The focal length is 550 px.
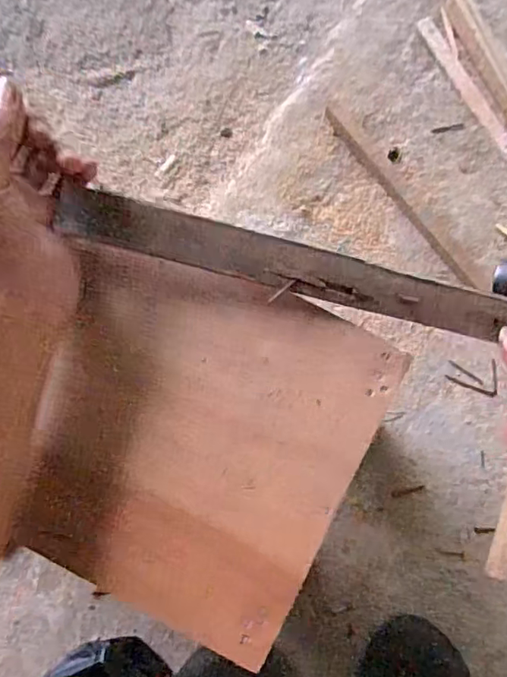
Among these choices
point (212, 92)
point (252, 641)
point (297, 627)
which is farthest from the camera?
point (212, 92)

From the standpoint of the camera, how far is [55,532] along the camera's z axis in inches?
13.10

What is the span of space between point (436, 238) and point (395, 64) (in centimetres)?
22.1

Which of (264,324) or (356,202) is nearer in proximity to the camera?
(264,324)

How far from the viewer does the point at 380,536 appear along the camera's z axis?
0.53 meters

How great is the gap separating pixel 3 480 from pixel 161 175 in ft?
1.46

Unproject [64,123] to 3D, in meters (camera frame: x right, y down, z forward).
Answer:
(-0.212, -0.238, 0.698)

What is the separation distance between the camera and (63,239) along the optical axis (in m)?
0.35

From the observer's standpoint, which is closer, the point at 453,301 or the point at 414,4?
the point at 453,301

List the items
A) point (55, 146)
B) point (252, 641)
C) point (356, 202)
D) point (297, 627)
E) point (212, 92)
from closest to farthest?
1. point (252, 641)
2. point (55, 146)
3. point (297, 627)
4. point (356, 202)
5. point (212, 92)

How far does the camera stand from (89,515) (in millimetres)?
339

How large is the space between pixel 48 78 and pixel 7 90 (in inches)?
17.08

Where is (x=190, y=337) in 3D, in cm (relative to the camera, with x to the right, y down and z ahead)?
(-4.0, 0.2, 36.6)

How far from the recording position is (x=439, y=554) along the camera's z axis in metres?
0.52

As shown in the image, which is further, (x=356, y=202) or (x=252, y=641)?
(x=356, y=202)

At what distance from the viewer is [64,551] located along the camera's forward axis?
13.08 inches

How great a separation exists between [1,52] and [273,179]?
1.192 ft

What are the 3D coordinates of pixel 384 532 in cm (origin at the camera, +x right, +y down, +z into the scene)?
(13.5, 20.0, 52.7)

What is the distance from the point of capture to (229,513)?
336mm

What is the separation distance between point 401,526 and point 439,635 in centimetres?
11.0

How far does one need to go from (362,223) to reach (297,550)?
40.5cm

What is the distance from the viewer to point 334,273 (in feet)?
1.15

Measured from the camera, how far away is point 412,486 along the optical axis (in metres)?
0.54
